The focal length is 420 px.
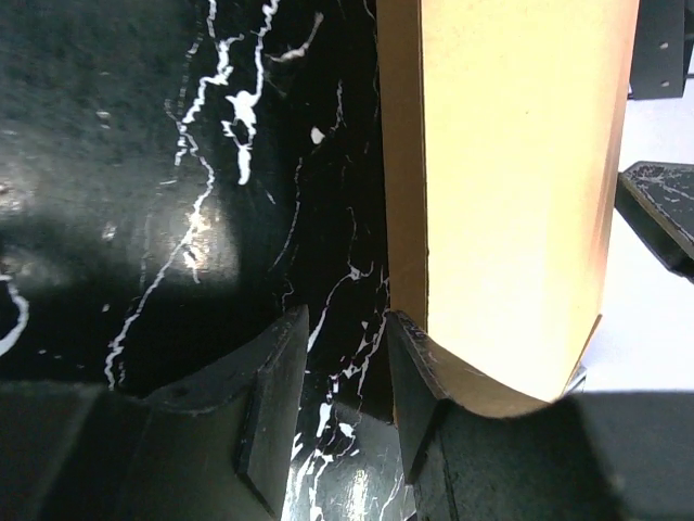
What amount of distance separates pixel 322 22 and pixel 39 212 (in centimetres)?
10.4

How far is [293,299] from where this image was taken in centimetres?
15.0

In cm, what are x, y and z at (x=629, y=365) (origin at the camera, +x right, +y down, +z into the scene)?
(44.1, 15.8, 65.6)

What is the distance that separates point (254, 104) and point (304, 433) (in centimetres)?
12.1

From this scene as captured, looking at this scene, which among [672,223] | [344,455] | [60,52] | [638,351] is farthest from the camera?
[638,351]

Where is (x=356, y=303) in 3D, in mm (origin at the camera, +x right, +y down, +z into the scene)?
(3, 16, 179)

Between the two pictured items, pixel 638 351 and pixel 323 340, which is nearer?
pixel 323 340

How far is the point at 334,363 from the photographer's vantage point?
6.83 inches

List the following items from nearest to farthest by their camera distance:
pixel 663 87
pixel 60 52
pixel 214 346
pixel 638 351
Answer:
pixel 60 52, pixel 214 346, pixel 663 87, pixel 638 351

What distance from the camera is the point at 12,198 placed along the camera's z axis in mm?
84

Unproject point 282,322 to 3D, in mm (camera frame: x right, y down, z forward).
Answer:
(-20, 17, 125)

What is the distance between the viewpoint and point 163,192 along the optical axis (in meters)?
0.108

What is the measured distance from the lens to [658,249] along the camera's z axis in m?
0.287

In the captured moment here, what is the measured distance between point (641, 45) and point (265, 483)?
0.530 meters

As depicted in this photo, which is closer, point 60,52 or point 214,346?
point 60,52

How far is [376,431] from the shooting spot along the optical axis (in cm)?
20.8

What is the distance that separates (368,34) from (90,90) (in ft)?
0.344

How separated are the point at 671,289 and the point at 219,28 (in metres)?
0.727

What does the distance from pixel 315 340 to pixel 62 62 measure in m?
0.113

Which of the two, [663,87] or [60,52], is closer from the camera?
[60,52]

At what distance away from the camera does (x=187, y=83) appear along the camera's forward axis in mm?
108

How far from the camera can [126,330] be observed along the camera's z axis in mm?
106

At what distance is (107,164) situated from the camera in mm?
97
